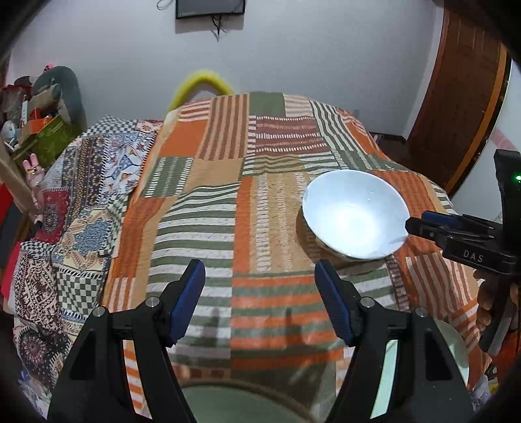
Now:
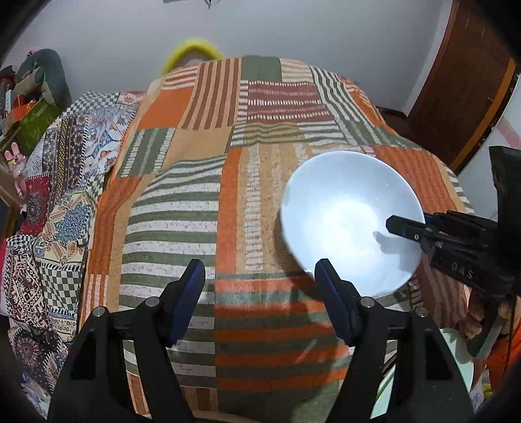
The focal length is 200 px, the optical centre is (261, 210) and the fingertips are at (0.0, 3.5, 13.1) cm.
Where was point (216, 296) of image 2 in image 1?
[233, 290]
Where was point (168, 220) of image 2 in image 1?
[194, 232]
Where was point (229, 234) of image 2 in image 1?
[243, 243]
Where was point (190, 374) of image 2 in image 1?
[207, 357]
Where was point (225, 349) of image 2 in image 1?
[239, 334]
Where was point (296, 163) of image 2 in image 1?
[297, 188]
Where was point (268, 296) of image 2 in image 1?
[275, 290]
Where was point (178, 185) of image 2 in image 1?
[200, 205]
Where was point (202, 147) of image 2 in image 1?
[218, 175]
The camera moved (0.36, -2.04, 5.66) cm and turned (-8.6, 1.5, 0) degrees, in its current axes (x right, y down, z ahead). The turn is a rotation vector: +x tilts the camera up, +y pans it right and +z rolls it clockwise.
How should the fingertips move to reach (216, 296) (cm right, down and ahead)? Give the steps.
Match in image 1: (233, 290)
Lens distortion: small
With the camera's turn undone = (233, 290) rotated by (8.6, -1.5, 0) degrees = (229, 257)
Disparity in y = 257 - 296 = -39 px
Pixels from centre = 257 - 210 = 47 px
Depth = (focal length · move down - pixels from centre · move ahead) / disparity = (200 · (-2.04) - 47 · 5.66) / (-39) = (-408 - 266.02) / (-39) = -674.02 / (-39) = 17.3 cm
Right of the camera ≈ -4.2 cm
Down from the camera ≈ 8.0 cm
Offset = (right, down, depth) - fingertips = (-4.2, 8.0, 17.3) - (0.0, 3.5, 13.1) = (-4.2, 4.5, 4.2) cm
Between the fingers? no
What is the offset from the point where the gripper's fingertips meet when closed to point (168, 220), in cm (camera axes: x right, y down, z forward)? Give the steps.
Match in image 1: (194, 232)
Lens distortion: too large to triangulate
Depth ≈ 20.5 cm
Right of the camera ≈ -10.3 cm
Down from the camera ≈ 1.1 cm
Offset = (right, down, depth) - fingertips = (-10.3, 1.1, 20.5) - (0.0, 3.5, 13.1) = (-10.3, -2.4, 7.4) cm
Between the fingers? no
